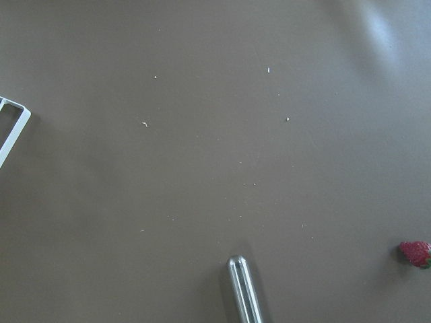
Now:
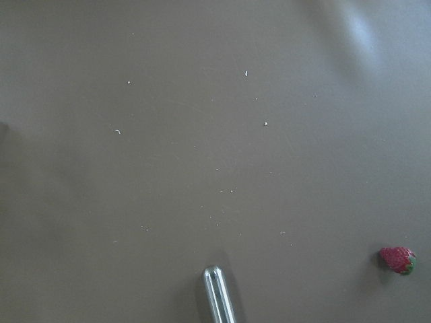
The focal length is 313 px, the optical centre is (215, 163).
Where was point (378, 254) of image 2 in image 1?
[398, 248]
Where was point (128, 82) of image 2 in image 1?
[155, 77]
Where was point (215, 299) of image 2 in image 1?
[240, 287]
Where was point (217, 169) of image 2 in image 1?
[240, 163]
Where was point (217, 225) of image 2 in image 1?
[240, 216]
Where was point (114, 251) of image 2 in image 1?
[141, 239]
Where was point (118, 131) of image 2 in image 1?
[145, 124]
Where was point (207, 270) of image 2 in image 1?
[231, 260]
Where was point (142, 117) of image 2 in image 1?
[168, 111]
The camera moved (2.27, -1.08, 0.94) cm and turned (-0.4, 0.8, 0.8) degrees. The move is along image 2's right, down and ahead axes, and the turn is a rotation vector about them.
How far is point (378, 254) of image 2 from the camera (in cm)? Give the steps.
Match in image 1: (398, 248)
Lens distortion: small
Without the rotation = (398, 248) rotated by (0.4, -0.8, -0.8) degrees = (393, 242)
Shift in x = 393 - 378 = 15 px
Pixels from centre = 393 - 215 = 178 px
Depth = (focal length * move right - pixels from centre * move ahead) / shift = (313 * 2.27 - 178 * 0.94) / 15 = (710.51 - 167.32) / 15 = 543.19 / 15 = 36.2 cm
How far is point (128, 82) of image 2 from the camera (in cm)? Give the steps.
Match in image 1: (155, 77)
Lens distortion: small
Without the rotation = (155, 77) rotated by (0.4, -0.8, -0.8) degrees = (149, 75)
Shift in x = 149 - 128 = 21 px
Pixels from centre = 149 - 215 = -66 px
Depth = (focal length * move right - pixels from centre * move ahead) / shift = (313 * 2.27 - (-66) * 0.94) / 21 = (710.51 - (-62.04)) / 21 = 772.55 / 21 = 36.8 cm
